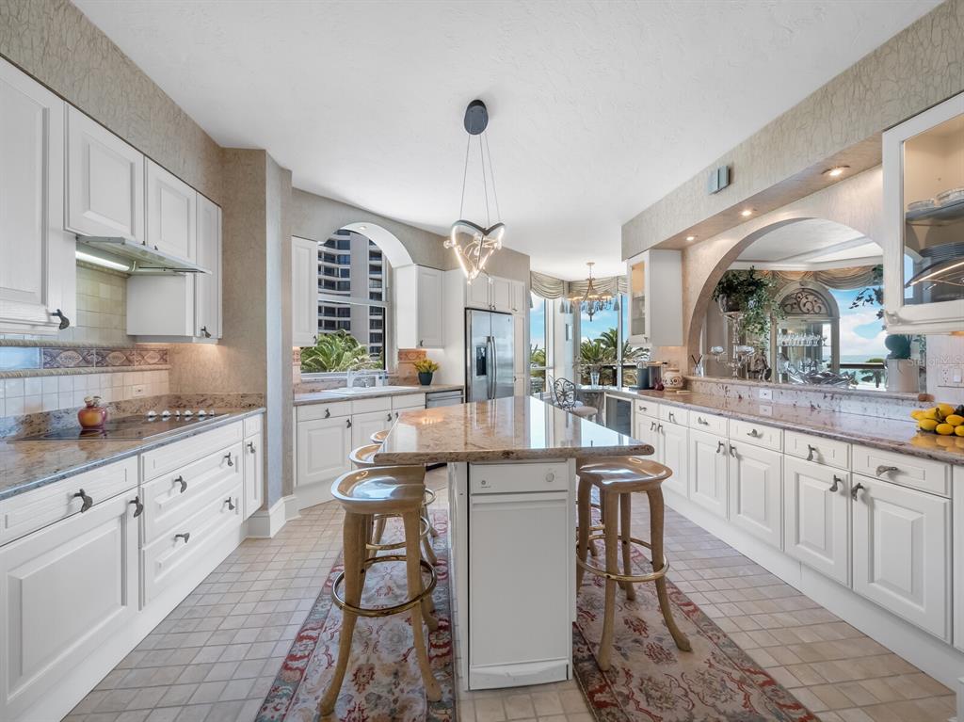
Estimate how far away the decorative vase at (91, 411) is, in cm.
211.6
